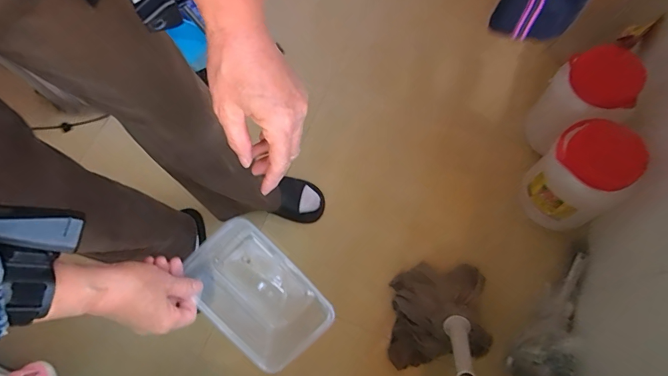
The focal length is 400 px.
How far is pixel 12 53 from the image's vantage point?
46.8cm

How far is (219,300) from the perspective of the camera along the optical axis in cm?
53.4

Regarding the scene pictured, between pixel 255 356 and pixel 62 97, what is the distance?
45.35 inches

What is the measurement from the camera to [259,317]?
537 mm

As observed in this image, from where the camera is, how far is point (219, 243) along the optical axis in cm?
51.6

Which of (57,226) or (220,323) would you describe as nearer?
(57,226)

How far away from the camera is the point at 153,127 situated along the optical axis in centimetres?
60.6

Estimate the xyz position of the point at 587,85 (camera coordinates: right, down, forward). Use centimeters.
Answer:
(54.0, -21.9, 86.0)

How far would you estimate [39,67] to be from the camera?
49.1 cm

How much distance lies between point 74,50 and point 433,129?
1.997m

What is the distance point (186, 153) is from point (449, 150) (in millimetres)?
1721

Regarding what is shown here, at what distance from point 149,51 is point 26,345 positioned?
0.803 m

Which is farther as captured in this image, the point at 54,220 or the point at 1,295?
the point at 54,220

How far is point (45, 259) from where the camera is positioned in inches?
13.14

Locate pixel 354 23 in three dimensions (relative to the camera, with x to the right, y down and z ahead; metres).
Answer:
(0.109, -0.888, 2.173)

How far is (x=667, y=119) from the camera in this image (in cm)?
80.4

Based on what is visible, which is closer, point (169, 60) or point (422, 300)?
point (169, 60)

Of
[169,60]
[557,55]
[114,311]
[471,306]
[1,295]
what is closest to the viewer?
[1,295]

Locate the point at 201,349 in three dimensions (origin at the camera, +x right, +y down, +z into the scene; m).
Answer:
(-0.349, 0.424, 1.064)

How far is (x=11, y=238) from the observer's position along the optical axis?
1.026 feet

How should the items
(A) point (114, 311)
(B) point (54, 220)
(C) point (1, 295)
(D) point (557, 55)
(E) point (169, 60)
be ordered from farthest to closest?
(D) point (557, 55) → (E) point (169, 60) → (A) point (114, 311) → (B) point (54, 220) → (C) point (1, 295)

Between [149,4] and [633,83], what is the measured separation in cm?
90.3

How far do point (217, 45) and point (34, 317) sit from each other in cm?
25.8
